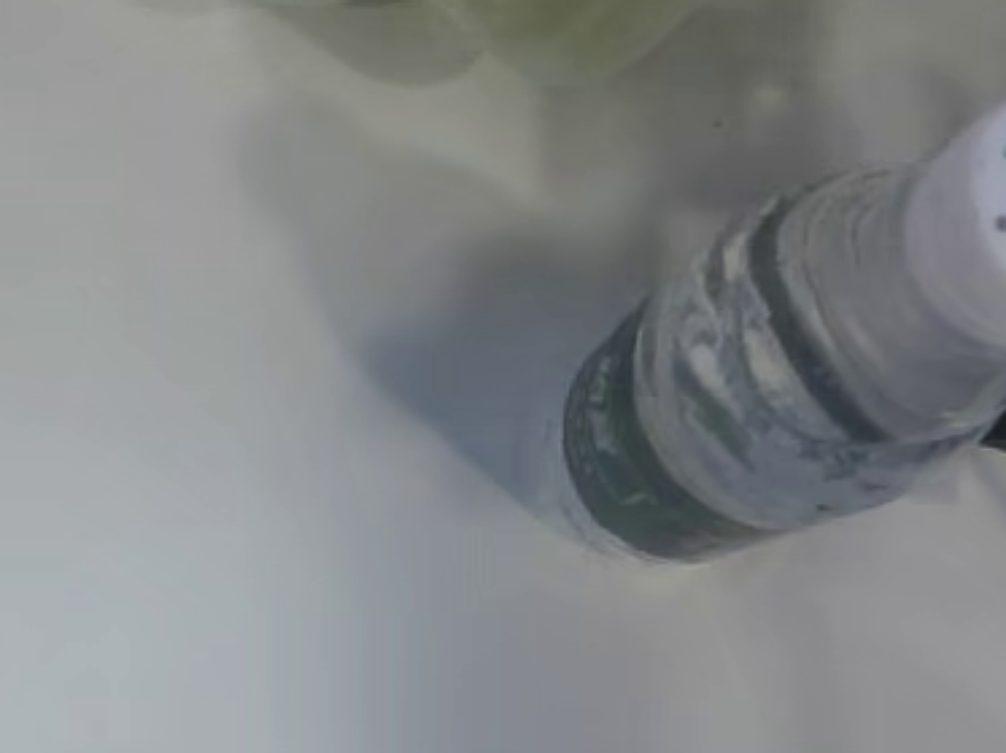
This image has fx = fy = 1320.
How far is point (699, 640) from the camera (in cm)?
34.3
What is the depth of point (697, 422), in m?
0.24
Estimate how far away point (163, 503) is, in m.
0.33
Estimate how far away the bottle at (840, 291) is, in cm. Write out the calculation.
Physical size ≈ 5.2 cm
Endpoints: (776, 198), (953, 453)
Size in pixels = √((953 - 776)² + (453 - 198)²) = 310 px
Depth = focal length · physical size / size in pixels = 1320 · 5.2 / 310 = 22.1 cm
